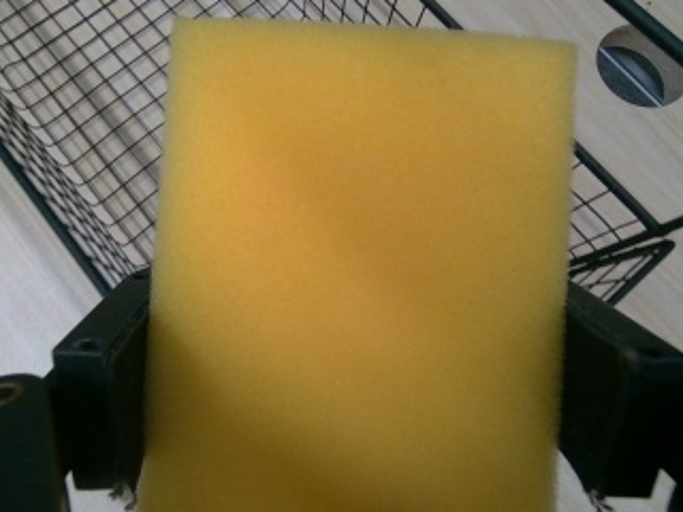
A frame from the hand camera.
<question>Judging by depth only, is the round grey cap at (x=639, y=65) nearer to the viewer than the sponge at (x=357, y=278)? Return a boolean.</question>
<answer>false</answer>
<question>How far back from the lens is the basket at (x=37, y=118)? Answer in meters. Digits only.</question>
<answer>0.220</answer>
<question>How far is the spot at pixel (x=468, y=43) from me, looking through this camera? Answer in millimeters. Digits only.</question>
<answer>71</answer>
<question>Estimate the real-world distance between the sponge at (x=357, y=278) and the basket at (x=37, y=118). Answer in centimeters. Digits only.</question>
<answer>22.8</answer>
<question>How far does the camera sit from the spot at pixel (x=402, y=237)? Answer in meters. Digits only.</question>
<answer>0.072</answer>
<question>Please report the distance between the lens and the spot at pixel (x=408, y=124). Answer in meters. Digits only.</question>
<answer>0.071</answer>
